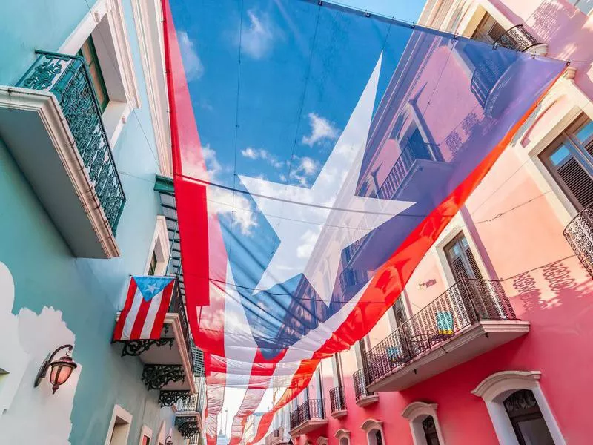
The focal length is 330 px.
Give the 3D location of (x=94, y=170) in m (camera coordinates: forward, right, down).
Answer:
(3.27, -2.02, -0.51)

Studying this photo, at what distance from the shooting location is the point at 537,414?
5.23m

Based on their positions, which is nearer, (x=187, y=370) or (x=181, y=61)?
(x=181, y=61)

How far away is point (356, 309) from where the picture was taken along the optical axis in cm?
457

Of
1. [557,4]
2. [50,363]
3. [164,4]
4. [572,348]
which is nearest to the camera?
[164,4]

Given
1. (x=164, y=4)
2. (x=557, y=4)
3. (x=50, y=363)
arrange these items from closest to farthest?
(x=164, y=4)
(x=50, y=363)
(x=557, y=4)

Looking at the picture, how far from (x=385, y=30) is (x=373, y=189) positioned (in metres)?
1.38

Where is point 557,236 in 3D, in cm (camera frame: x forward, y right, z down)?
(511, 407, 21)

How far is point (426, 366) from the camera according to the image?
6758 millimetres

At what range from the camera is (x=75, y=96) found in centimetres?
279

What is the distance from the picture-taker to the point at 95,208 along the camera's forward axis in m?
3.09

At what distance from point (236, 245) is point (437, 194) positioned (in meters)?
2.26

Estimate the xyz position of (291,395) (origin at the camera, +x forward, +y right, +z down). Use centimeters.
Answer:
(1133, -17, 599)

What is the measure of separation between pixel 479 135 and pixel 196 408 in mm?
14207

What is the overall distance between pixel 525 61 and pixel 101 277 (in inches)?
219

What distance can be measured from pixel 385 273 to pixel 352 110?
2.25m

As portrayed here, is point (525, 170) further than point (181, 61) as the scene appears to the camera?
Yes

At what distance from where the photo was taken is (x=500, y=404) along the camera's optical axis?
18.9ft

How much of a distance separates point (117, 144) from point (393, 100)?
3.88m

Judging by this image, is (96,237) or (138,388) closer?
(96,237)

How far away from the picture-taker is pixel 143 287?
506 cm

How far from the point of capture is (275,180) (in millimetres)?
3025

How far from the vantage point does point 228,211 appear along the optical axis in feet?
10.5
